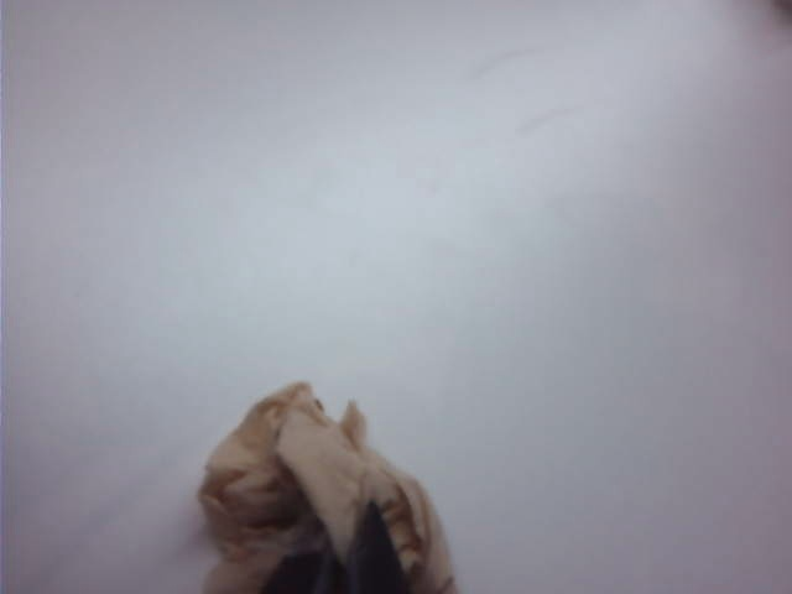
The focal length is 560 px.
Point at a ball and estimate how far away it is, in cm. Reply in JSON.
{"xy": [277, 477], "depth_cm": 10.7}
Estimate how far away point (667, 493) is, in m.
0.157
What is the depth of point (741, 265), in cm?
21.1
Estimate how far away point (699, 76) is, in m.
0.264
